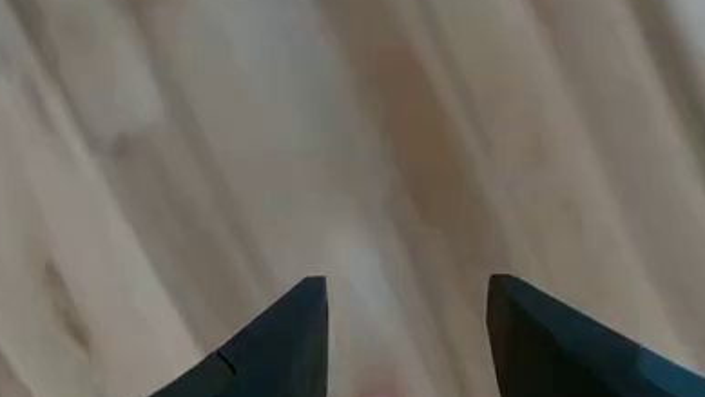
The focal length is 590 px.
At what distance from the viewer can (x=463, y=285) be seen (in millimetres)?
302

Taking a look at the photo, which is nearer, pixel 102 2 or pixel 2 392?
pixel 102 2

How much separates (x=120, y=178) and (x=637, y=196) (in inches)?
10.25

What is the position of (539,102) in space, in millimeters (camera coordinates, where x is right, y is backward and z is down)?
(92, -290, -48)

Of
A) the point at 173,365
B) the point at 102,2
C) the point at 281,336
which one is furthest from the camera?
the point at 173,365

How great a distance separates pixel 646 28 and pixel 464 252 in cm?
14.2

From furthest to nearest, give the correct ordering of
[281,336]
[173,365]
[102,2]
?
[173,365] → [102,2] → [281,336]

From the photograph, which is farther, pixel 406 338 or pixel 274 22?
pixel 406 338

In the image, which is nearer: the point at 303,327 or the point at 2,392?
the point at 303,327

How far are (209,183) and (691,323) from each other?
26.1cm

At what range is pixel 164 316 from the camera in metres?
0.302

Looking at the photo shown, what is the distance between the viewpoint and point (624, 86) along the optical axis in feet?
0.948

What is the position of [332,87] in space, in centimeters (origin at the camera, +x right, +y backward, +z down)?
(-1.0, -28.8, -5.4)

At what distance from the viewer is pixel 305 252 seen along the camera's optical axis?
298 millimetres

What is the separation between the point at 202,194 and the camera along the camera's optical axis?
0.965 ft

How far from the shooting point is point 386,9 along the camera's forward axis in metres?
0.283

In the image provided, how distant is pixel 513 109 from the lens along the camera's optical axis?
29.0 cm

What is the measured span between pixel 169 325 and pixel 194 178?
0.077m

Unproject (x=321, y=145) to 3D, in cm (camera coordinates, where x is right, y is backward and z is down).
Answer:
(-1.5, -29.2, -2.6)

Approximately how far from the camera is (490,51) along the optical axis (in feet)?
0.939

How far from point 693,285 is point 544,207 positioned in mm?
91

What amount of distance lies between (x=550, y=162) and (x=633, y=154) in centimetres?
4.3

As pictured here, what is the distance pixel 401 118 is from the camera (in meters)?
0.290
